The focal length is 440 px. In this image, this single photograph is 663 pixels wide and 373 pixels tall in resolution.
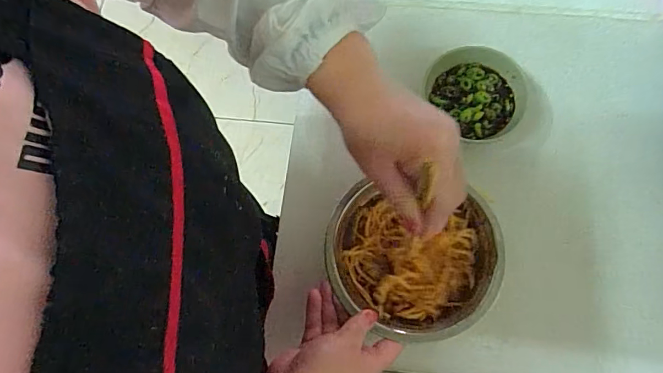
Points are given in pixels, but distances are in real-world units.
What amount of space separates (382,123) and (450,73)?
261 mm

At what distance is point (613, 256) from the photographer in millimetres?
482

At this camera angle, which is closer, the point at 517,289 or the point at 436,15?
the point at 517,289

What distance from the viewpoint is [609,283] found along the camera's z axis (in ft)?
1.551

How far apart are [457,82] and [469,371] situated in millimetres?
316

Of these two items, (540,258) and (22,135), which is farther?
(540,258)

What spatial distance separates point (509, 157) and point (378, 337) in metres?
0.255

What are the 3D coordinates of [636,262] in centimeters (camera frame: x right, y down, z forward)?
(33.1, 8.2, 47.8)

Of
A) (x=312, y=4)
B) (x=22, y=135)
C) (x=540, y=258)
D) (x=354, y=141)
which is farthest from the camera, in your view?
(x=540, y=258)

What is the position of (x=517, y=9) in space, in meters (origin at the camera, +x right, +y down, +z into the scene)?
(0.236, -0.225, 0.558)

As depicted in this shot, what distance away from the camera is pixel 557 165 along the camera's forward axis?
512 mm

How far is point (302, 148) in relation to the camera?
551mm

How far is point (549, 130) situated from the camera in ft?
1.705

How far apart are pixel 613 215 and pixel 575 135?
0.334ft

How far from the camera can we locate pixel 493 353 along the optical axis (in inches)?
18.03

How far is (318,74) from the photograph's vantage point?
0.976 ft

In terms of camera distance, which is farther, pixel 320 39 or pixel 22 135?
pixel 320 39

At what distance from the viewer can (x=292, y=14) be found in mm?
275

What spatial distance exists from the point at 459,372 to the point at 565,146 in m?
0.286

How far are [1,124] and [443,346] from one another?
0.435 metres

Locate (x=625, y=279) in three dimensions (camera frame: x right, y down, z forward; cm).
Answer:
(31.6, 10.0, 47.3)

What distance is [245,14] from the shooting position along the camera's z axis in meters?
0.286

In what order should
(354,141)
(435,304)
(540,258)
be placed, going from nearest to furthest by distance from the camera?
1. (354,141)
2. (435,304)
3. (540,258)
